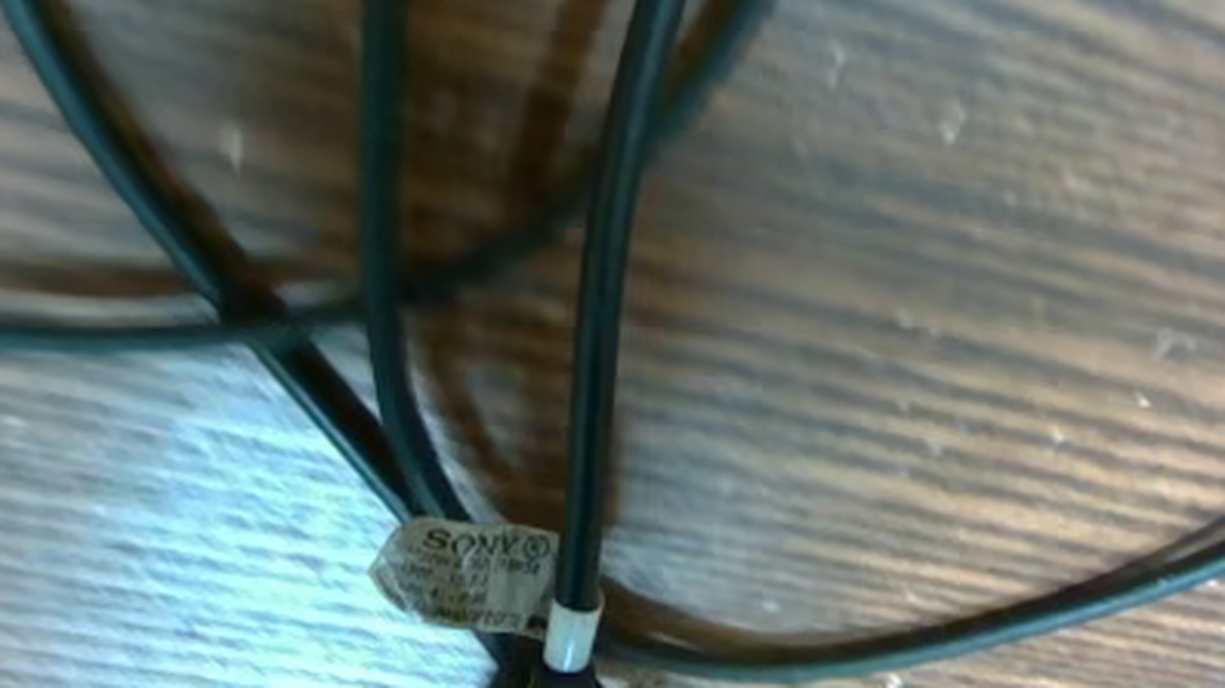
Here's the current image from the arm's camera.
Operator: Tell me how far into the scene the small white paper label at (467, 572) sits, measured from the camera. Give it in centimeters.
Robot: 10.3 cm
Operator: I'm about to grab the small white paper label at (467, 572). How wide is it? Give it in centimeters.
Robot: 1.1 cm
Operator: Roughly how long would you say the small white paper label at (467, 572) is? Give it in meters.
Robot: 0.018 m
